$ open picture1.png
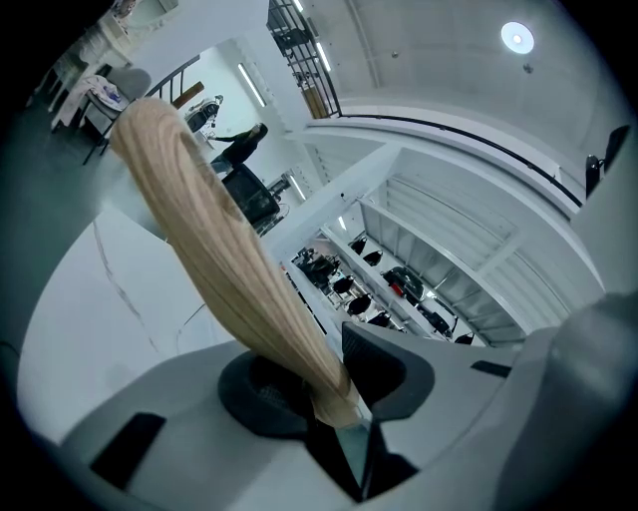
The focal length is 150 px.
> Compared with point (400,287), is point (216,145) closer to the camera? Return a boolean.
False
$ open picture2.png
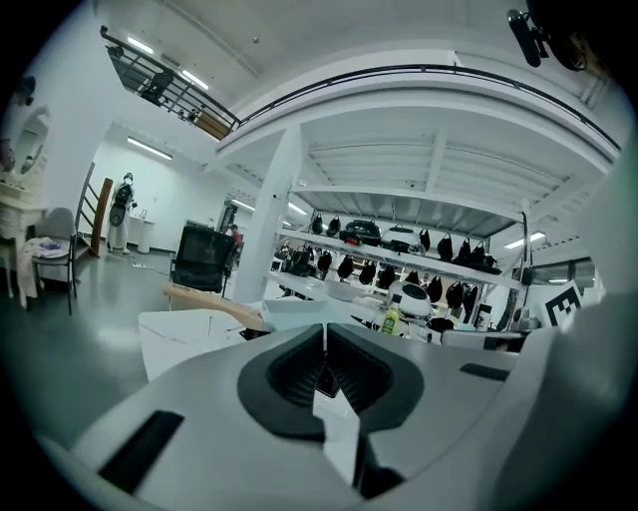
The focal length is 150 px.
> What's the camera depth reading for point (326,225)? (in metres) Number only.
1.93
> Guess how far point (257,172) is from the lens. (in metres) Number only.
3.34
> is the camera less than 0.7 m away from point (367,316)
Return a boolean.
False
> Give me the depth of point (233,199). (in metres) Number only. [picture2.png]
4.44
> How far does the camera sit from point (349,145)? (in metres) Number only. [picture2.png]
1.89
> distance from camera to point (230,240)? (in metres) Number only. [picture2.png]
1.32
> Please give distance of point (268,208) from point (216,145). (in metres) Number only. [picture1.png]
3.42
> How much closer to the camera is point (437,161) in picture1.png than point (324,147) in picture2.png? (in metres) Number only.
0.97
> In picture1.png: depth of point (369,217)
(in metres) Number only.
1.42
